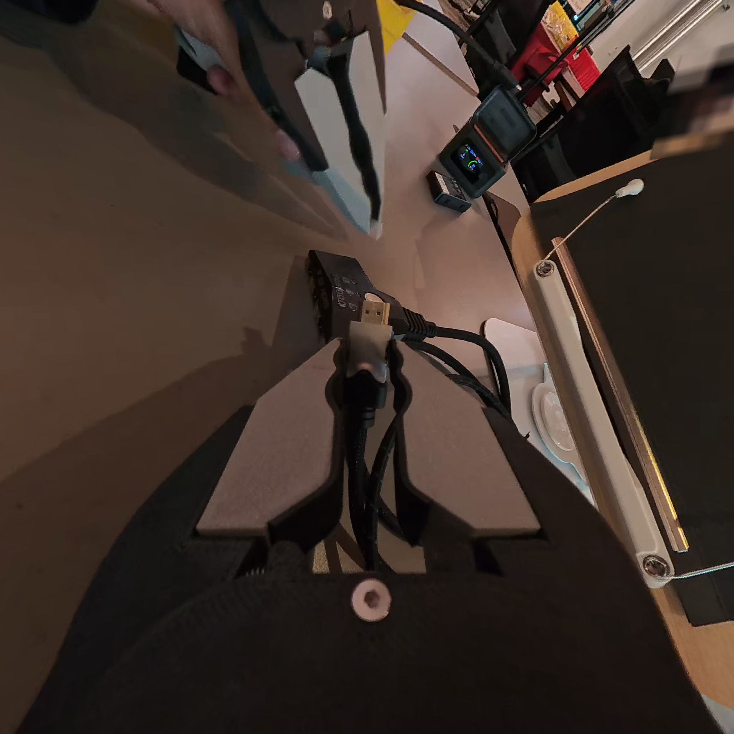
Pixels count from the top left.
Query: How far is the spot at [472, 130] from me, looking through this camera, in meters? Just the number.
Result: 0.395
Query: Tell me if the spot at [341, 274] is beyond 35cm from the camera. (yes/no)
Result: no
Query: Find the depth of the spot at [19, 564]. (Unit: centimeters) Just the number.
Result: 10.8
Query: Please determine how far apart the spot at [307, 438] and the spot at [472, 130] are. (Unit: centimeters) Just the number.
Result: 45.3
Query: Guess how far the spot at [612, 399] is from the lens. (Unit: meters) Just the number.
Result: 0.210
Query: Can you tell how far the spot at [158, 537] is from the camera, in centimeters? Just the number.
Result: 6.1
